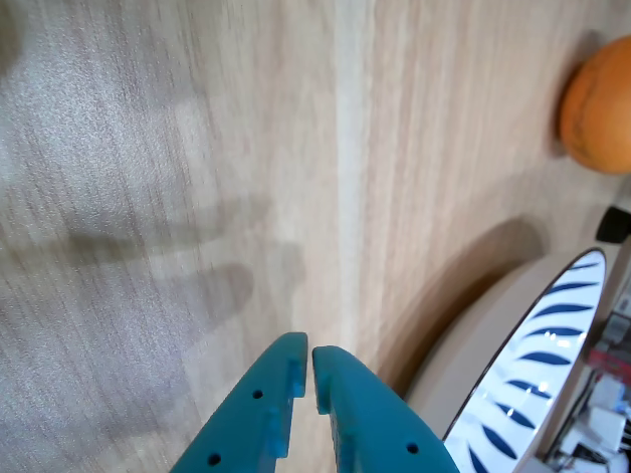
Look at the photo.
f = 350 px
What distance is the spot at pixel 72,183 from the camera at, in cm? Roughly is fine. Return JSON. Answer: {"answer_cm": 9}
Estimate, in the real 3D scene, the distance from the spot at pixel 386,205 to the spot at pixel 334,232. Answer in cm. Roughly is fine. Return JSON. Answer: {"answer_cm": 4}
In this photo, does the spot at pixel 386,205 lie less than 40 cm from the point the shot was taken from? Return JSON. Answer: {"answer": true}
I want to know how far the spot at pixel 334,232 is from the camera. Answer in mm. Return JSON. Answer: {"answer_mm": 160}
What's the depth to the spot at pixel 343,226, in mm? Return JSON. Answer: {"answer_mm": 162}
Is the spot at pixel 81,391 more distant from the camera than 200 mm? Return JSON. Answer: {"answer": false}
